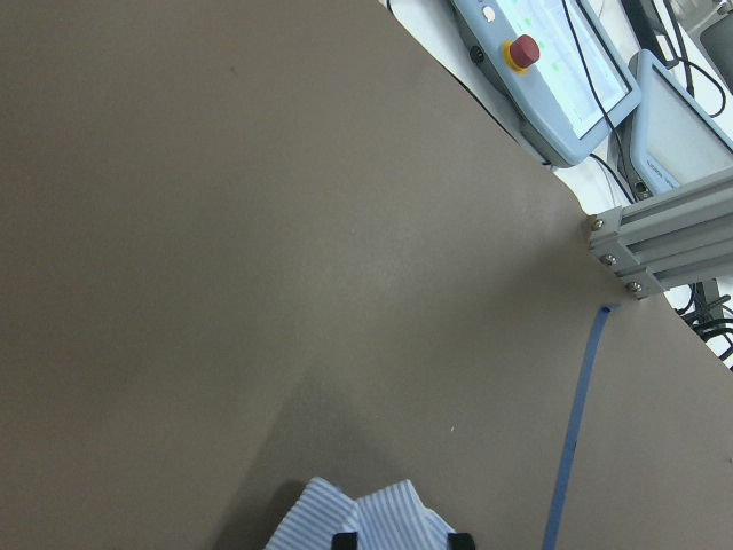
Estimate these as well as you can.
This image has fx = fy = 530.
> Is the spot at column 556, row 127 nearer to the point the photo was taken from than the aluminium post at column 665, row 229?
nope
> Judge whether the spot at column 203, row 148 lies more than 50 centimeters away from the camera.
nope
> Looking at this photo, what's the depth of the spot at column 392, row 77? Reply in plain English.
Seen from the camera, the spot at column 392, row 77 lies at a depth of 31.7 centimeters.
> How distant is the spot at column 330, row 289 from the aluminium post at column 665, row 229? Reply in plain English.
The aluminium post at column 665, row 229 and the spot at column 330, row 289 sit about 22.7 centimeters from each other.
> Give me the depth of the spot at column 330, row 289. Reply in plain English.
Seen from the camera, the spot at column 330, row 289 lies at a depth of 25.6 centimeters.
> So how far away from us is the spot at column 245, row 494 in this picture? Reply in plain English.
In this image, the depth of the spot at column 245, row 494 is roughly 20.9 centimeters.
